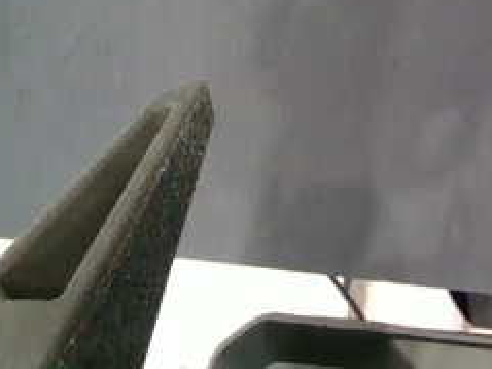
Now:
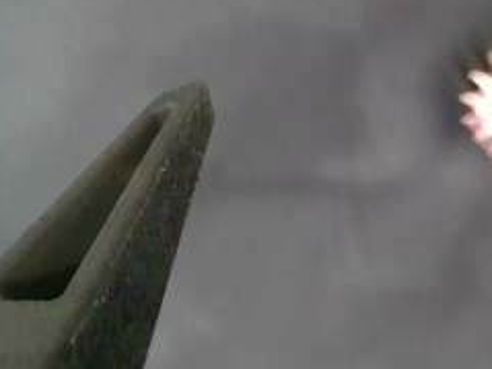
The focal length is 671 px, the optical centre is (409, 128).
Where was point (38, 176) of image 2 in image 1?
[427, 100]
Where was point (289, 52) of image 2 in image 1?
out of view
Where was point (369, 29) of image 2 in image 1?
out of view
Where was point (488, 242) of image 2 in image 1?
out of view
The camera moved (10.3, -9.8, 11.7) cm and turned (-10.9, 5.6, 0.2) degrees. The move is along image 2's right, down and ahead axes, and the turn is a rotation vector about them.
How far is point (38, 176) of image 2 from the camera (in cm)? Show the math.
Same point in image 1: (427, 100)
Lens distortion: small
Corrected for the turn = (427, 100) rotated by (10.9, -5.6, -0.2) degrees = (360, -31)
Shift in x = 360 - 38 = 322 px
Pixels from centre = 360 - 409 = -49 px
Depth = (focal length × move right - pixels from centre × move ahead) / shift = (671 × 10.3 - (-49) × 11.7) / 322 = (6911.3 - (-573.3)) / 322 = 7484.6 / 322 = 23.2 cm
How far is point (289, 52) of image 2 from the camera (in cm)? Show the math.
Same point in image 1: out of view, so can't triangulate
Depth by eye ≈ 21.7 cm
